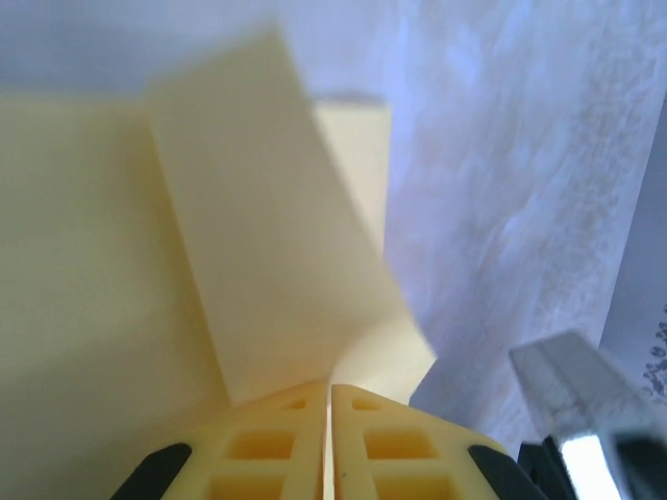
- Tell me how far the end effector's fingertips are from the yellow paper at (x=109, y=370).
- 4.7 cm from the fingertips.
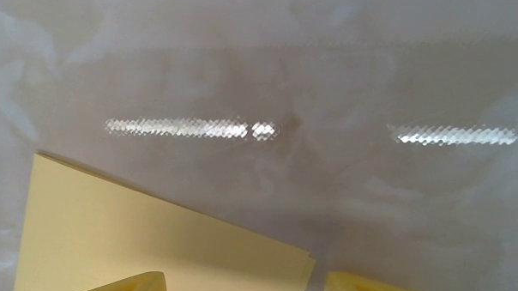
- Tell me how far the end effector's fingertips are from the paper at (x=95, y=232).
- 5.5 cm from the fingertips.
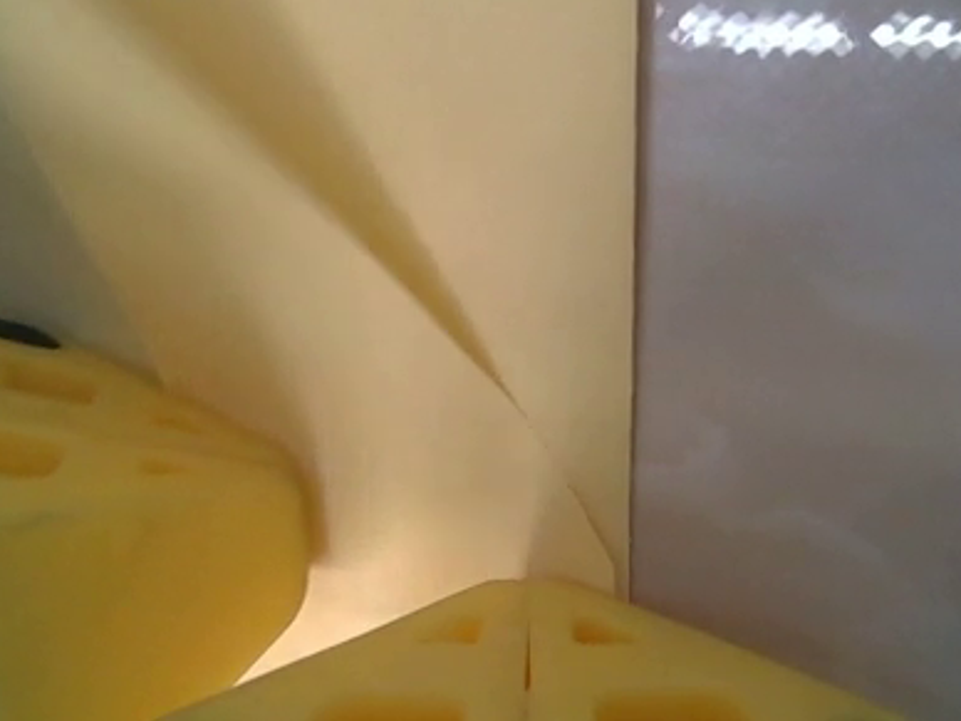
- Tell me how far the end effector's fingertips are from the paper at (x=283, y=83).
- 5.7 cm from the fingertips.
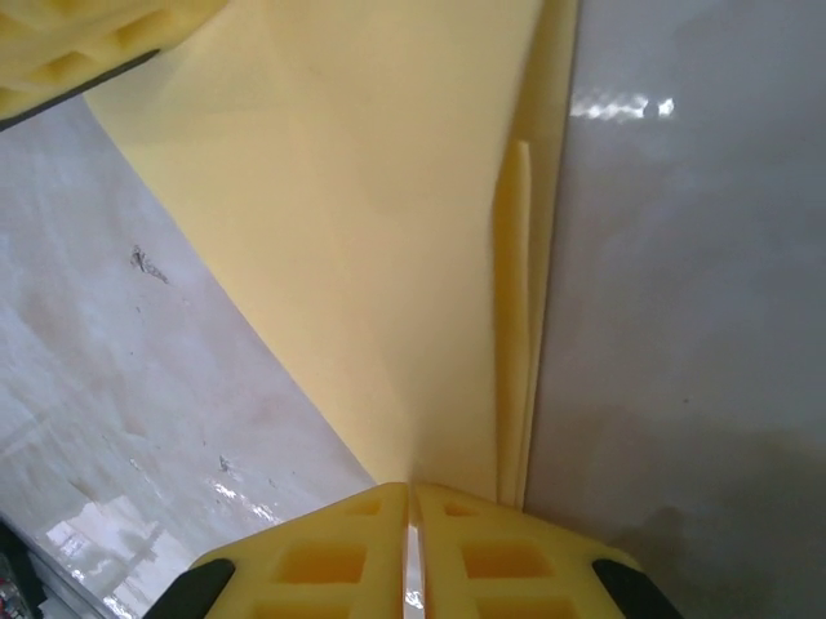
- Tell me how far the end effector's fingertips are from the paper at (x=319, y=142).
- 6.5 cm from the fingertips.
